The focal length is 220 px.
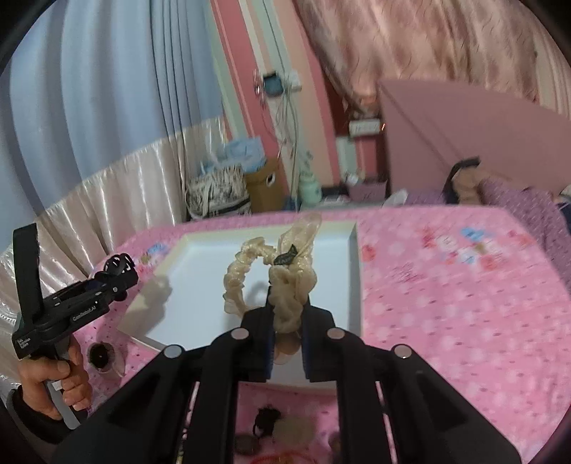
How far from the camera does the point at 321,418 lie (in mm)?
143

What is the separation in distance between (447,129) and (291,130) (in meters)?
0.73

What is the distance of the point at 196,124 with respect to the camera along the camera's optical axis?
2.797ft

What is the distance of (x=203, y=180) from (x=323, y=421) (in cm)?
80.0

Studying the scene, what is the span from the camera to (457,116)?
2.083 ft

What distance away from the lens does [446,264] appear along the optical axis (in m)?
0.23

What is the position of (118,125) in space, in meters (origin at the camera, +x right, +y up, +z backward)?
(-0.507, 0.330, -0.462)

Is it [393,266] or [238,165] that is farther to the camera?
[238,165]

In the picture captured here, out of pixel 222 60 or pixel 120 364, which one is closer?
pixel 120 364

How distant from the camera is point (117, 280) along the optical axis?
0.585ft

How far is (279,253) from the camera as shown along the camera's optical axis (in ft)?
0.44

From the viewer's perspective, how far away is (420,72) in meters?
0.64

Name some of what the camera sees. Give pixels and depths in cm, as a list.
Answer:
- cream ruffled scrunchie [282, 282]: 11.5 cm

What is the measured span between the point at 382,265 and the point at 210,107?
1.09 meters

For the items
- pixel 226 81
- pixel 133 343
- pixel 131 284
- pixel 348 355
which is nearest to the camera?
pixel 348 355

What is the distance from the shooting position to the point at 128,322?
0.25 meters

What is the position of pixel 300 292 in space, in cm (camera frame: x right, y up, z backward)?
(0.8, -3.0, -11.1)

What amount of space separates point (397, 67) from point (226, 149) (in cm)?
93.7
